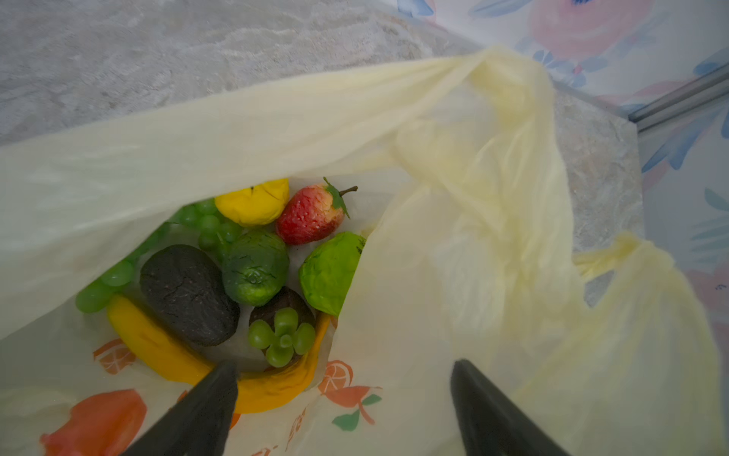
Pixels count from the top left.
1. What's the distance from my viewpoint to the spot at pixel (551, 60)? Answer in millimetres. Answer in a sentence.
Seen from the camera, the spot at pixel (551, 60) lies at a depth of 410 millimetres.
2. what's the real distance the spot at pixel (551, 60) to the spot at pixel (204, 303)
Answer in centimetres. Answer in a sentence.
A straight line from the spot at pixel (551, 60) to the spot at pixel (204, 303) would be 57.7 centimetres long.
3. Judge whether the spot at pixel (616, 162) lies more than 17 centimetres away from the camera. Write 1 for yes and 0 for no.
1
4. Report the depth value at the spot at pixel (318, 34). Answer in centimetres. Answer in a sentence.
The distance between the lens and the spot at pixel (318, 34) is 33.5 centimetres.
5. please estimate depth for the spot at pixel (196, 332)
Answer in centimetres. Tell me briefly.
The spot at pixel (196, 332) sits 20.7 centimetres from the camera.
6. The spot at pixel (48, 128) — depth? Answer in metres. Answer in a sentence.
From the viewpoint of this photo, the spot at pixel (48, 128) is 0.243 metres away.
